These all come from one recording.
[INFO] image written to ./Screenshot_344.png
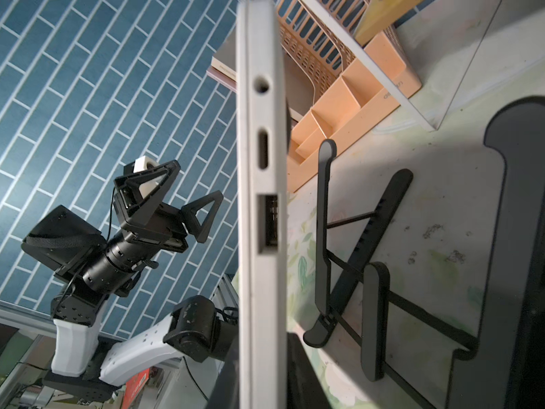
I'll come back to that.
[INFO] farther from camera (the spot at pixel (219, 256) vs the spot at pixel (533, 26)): the spot at pixel (219, 256)
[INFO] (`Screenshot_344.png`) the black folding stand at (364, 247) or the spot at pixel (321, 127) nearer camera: the black folding stand at (364, 247)
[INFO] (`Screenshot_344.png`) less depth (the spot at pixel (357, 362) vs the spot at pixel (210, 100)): the spot at pixel (357, 362)
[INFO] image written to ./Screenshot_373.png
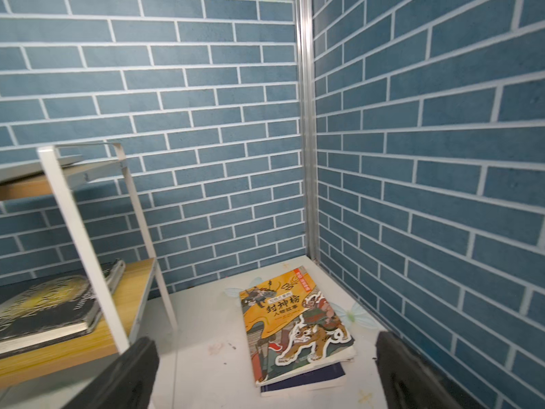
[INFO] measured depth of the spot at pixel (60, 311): 10.9 in
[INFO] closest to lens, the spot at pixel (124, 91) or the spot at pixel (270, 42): the spot at pixel (124, 91)
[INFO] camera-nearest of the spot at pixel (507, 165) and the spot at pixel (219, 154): the spot at pixel (507, 165)
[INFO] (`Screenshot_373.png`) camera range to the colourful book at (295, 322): 17.7 in
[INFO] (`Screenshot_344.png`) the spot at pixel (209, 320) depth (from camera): 15.4 in
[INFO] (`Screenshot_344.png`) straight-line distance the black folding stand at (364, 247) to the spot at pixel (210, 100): 23.3 in
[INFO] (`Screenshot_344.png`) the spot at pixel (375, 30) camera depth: 9.8 in
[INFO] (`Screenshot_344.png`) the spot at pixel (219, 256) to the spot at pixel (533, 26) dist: 29.0 in
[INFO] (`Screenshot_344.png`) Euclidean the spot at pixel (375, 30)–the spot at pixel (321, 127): 9.3 in
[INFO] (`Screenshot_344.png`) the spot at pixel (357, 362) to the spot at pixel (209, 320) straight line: 9.7 in
